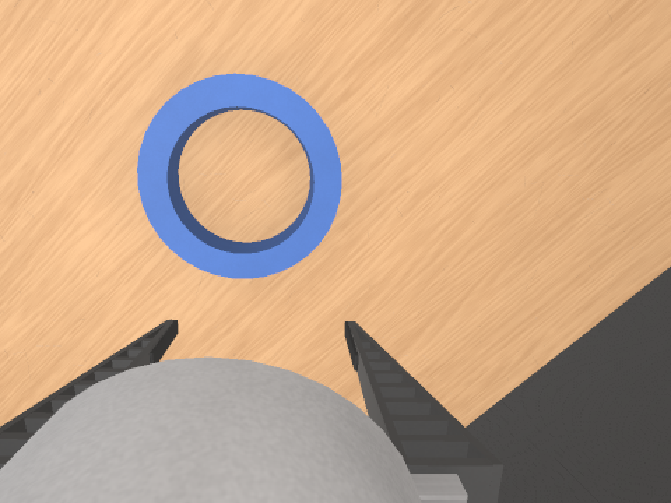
Depth estimate for the surface at x=668, y=234, please. I need it in centimetres.
27.0

Depth estimate for the surface at x=661, y=358, please. I need it in centimetres.
114.7

Depth estimate for the surface at x=448, y=200, please. I need it in centimetres.
23.9

Depth estimate for the surface at x=650, y=78, please. I need it in centimetres.
23.7

Depth estimate for the surface at x=287, y=312, please. I need it in centimetres.
24.4

Depth estimate for the surface at x=125, y=16, please. I need it in centimetres.
18.2

If I'm looking through this camera, how far away is the surface at x=368, y=313? I need it in centimetres.
25.3

